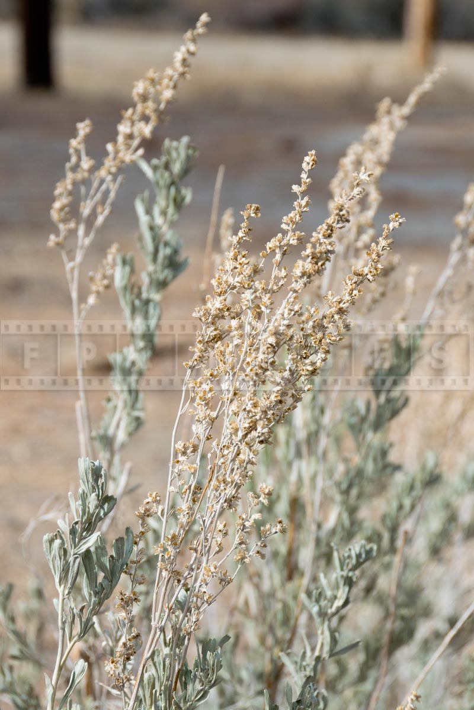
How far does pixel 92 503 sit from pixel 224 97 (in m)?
11.8

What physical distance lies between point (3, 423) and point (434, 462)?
8.38 feet

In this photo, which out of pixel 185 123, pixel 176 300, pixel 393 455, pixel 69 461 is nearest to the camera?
pixel 393 455

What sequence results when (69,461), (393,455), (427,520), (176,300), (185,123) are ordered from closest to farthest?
1. (427,520)
2. (393,455)
3. (69,461)
4. (176,300)
5. (185,123)

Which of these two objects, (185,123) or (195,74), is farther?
(195,74)

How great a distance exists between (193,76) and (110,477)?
468 inches

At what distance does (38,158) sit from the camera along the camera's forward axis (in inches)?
315

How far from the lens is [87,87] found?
11656 millimetres

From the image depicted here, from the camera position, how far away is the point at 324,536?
61.6 inches

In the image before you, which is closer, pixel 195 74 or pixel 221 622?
pixel 221 622

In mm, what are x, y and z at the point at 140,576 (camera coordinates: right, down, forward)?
(-99, 227, 872)

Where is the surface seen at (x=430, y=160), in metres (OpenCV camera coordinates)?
(1.98, -2.00, 8.70)

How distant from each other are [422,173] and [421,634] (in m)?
6.81

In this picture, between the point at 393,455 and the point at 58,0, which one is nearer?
the point at 393,455

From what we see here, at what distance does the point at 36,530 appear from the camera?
2.79 meters

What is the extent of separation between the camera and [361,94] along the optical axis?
1230 cm

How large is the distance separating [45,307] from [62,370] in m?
0.89

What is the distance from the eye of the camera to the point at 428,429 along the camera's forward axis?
2.47 meters

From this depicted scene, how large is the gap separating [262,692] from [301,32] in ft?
70.1

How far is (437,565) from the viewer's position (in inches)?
81.5

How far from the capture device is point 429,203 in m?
7.26

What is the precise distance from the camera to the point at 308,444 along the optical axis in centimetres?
170

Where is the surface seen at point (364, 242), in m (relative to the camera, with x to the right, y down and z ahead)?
(0.22, -0.19, 1.48)
